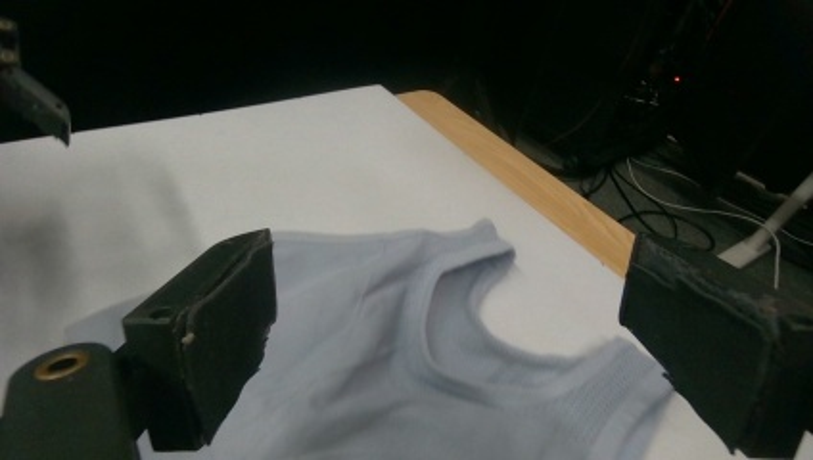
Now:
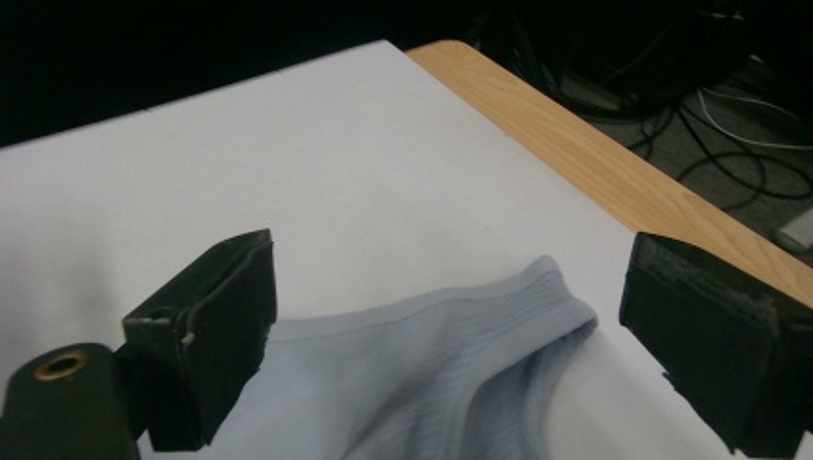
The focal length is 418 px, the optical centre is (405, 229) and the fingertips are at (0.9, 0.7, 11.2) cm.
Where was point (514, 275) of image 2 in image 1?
[464, 229]
